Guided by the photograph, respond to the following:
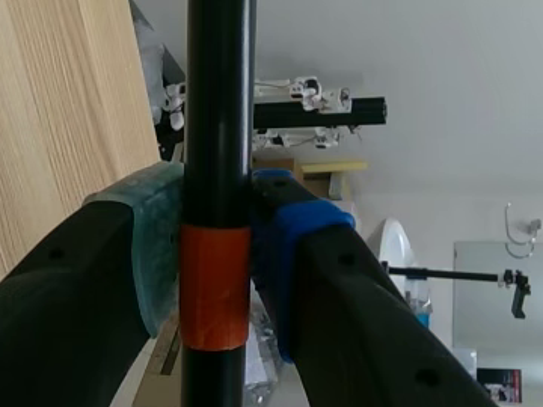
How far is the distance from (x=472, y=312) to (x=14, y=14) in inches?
85.24

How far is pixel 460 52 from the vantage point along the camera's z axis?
5.175ft

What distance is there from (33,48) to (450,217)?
208.5cm

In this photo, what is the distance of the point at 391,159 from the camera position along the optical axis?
217.5cm

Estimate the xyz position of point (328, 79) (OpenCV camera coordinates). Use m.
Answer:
(0.175, -0.386, 1.811)

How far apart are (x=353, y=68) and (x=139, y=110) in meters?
1.279

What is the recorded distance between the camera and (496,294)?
223.8 centimetres

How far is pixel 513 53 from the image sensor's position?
60.86 inches

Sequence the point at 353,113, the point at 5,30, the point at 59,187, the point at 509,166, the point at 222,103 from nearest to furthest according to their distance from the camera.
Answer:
the point at 222,103
the point at 5,30
the point at 59,187
the point at 353,113
the point at 509,166

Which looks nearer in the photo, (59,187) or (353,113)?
(59,187)

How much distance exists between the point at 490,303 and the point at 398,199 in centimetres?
52.7

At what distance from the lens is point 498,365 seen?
7.500ft

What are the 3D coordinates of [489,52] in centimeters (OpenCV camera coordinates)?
(58.5, -40.7, 155.7)

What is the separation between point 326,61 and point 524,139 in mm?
713

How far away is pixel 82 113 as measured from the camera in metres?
0.475

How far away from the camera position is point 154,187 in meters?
0.108

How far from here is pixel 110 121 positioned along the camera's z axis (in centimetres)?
51.1

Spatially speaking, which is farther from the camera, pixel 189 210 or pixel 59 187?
pixel 59 187

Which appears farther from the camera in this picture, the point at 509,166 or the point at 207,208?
the point at 509,166

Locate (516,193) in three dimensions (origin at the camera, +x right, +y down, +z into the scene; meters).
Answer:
(0.928, -0.038, 2.224)

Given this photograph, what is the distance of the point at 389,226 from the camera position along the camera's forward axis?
2.017m

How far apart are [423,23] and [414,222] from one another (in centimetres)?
102.8

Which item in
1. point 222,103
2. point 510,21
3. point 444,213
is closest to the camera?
point 222,103
